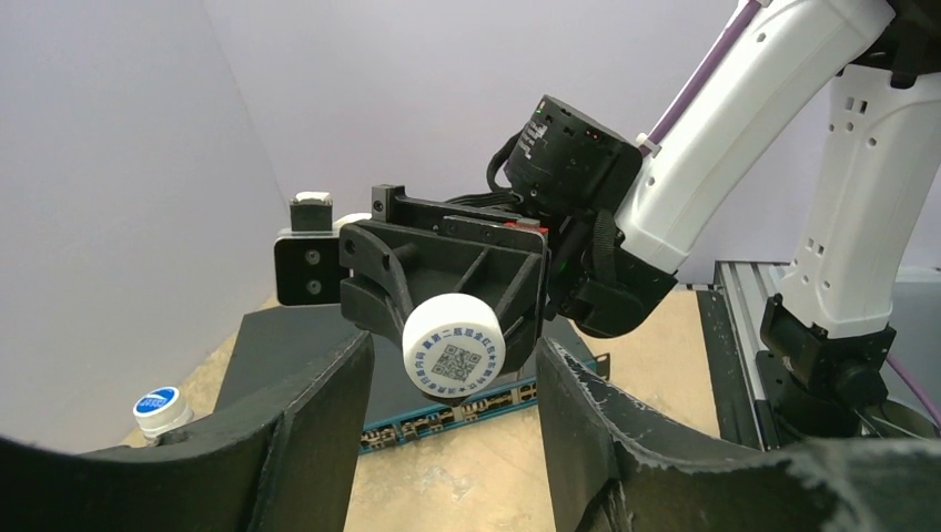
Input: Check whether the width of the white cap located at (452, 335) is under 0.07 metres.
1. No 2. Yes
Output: 2. Yes
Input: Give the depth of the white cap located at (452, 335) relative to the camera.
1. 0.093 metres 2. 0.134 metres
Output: 2. 0.134 metres
